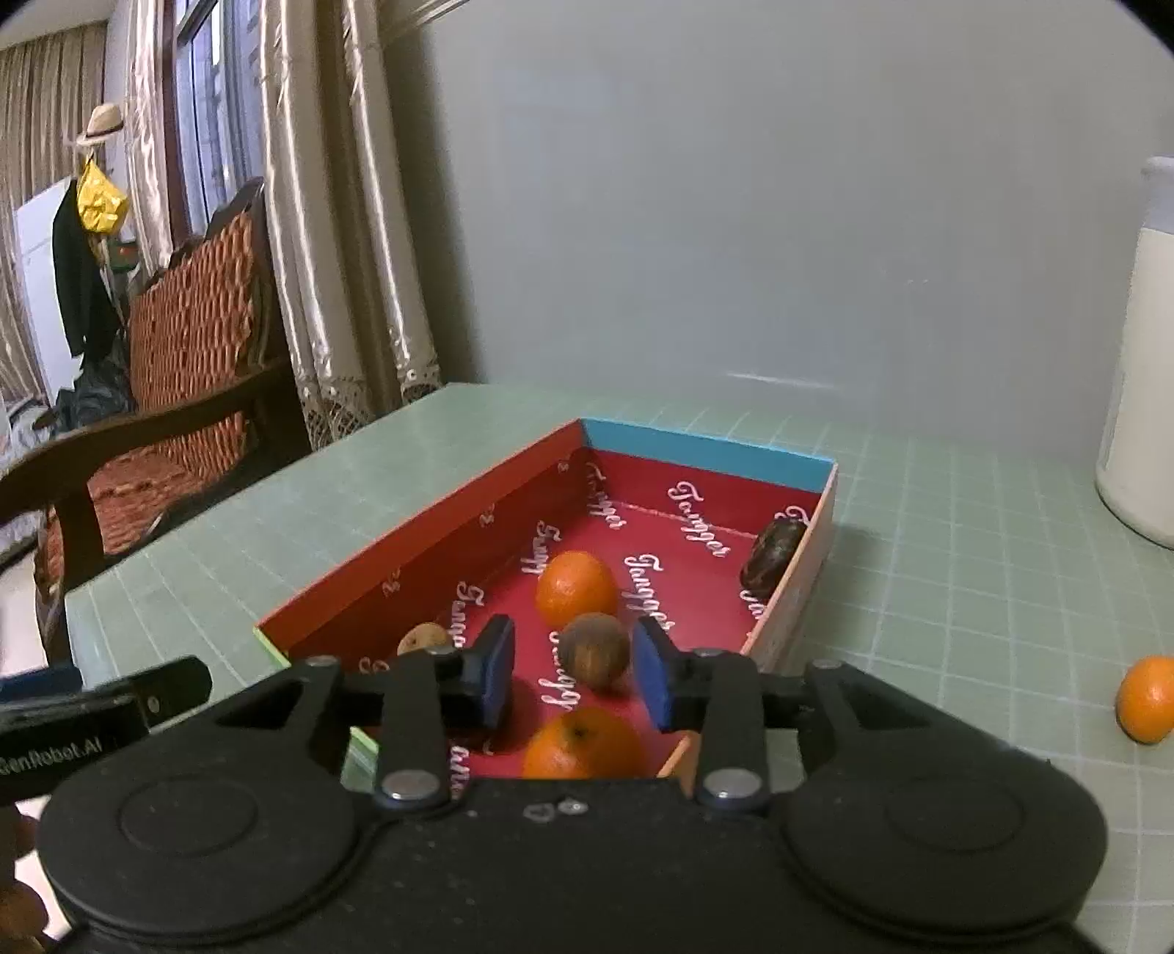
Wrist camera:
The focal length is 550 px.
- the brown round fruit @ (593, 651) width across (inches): 1.2
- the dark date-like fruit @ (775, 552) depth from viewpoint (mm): 241
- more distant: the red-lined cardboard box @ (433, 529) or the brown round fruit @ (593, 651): red-lined cardboard box
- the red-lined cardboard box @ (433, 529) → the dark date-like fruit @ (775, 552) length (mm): 166
